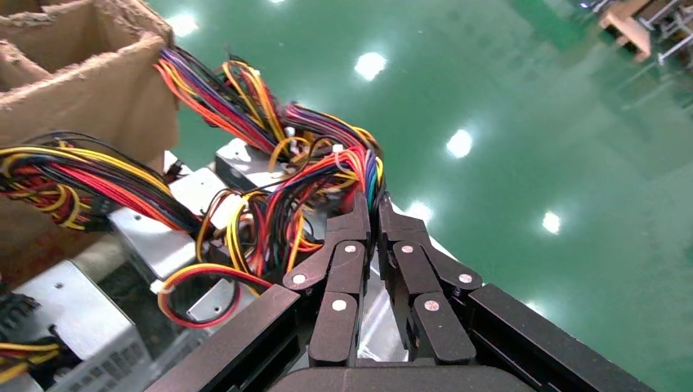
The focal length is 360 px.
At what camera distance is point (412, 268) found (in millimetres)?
103

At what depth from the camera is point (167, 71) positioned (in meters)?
0.289

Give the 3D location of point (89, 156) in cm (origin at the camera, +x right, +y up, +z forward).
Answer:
(-15.9, 2.7, 21.6)

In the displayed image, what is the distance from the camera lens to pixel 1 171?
0.206m

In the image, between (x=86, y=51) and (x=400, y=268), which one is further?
(x=86, y=51)

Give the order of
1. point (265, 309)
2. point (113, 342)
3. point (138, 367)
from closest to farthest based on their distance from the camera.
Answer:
1. point (265, 309)
2. point (113, 342)
3. point (138, 367)

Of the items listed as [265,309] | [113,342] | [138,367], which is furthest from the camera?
[138,367]

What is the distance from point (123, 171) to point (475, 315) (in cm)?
22.4

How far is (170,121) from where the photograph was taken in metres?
0.362

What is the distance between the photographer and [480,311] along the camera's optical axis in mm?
91

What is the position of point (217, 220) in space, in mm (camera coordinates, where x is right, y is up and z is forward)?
(-94, -14, 255)

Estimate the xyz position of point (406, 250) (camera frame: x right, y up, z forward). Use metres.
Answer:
(0.018, -0.016, 0.112)

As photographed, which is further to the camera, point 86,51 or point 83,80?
point 86,51

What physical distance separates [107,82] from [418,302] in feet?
0.981

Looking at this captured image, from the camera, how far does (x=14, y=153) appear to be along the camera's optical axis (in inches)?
8.02

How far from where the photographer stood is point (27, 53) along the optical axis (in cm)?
29.6

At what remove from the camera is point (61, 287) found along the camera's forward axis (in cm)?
21.7

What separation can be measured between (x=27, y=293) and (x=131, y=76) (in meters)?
0.178

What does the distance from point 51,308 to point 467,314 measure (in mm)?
238

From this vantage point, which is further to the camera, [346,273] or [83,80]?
[83,80]

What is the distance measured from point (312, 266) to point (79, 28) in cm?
35.8

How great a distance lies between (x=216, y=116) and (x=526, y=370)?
0.273 metres

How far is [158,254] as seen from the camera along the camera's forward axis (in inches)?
9.55
